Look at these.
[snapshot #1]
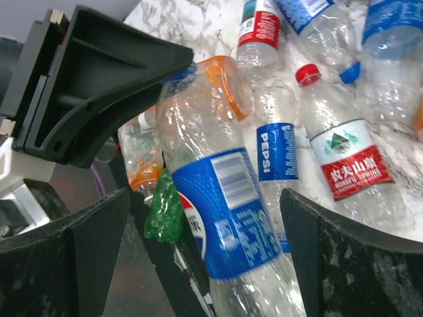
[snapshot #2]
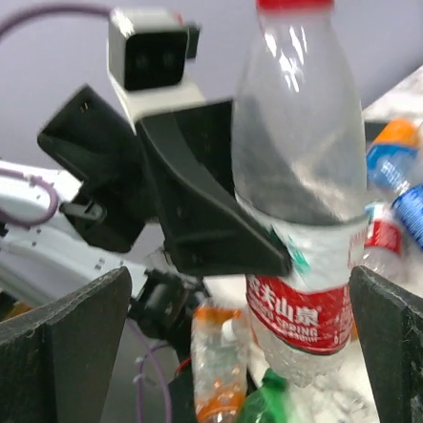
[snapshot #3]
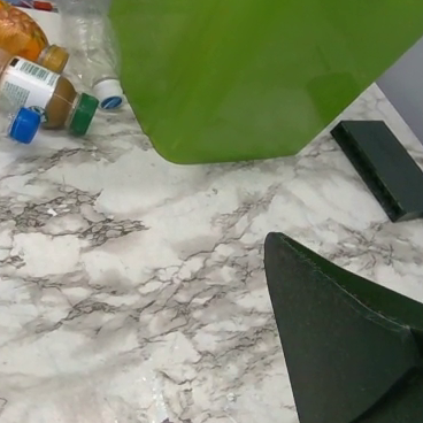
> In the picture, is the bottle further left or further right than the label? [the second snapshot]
left
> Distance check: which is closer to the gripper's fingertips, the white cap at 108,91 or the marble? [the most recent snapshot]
marble
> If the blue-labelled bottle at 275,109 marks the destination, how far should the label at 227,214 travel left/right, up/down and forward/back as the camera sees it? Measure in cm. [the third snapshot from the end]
7.6 right, 10.3 up, 19.4 forward
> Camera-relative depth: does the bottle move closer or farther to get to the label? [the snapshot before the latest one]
farther
